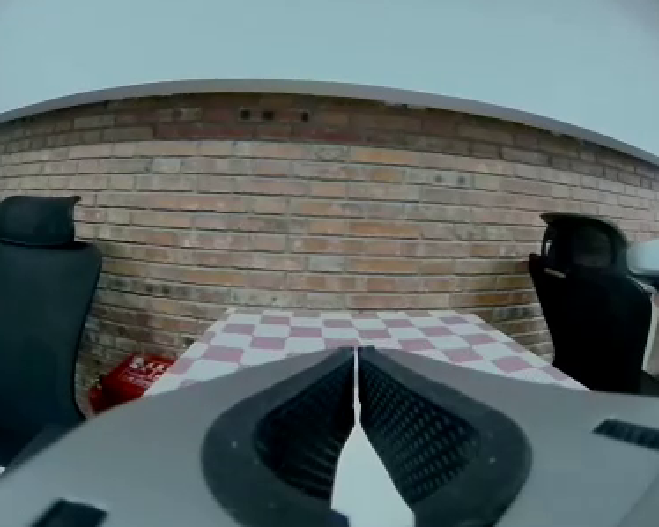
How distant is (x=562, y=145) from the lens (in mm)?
767

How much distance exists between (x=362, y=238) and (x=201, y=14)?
87.0cm

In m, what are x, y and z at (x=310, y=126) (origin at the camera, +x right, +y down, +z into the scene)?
(-0.063, -0.421, 0.753)

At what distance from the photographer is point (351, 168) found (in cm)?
77.8

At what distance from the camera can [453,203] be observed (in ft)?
2.630

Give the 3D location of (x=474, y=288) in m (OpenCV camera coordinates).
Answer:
(0.498, 0.098, 0.852)

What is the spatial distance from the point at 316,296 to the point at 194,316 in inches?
15.98

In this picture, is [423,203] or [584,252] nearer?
[584,252]

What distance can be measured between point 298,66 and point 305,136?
8.36 inches

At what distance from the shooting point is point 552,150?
30.37 inches

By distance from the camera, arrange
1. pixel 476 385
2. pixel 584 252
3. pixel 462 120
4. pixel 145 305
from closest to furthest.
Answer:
1. pixel 476 385
2. pixel 584 252
3. pixel 462 120
4. pixel 145 305

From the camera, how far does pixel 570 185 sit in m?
0.798

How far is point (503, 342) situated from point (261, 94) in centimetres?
100.7

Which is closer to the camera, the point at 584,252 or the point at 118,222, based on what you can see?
the point at 584,252

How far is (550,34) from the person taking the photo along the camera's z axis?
0.558 m

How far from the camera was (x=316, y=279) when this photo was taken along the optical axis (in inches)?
32.79

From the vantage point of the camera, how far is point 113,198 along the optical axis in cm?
78.0

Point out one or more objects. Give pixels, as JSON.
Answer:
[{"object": "notebook", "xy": [369, 496]}]
